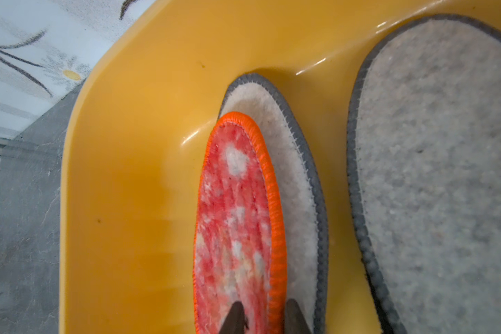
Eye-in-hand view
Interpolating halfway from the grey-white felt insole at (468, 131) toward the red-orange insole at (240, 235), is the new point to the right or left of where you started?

left

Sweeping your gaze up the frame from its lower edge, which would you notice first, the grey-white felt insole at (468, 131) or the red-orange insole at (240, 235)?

the red-orange insole

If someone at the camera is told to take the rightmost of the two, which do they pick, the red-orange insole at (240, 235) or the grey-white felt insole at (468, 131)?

the grey-white felt insole

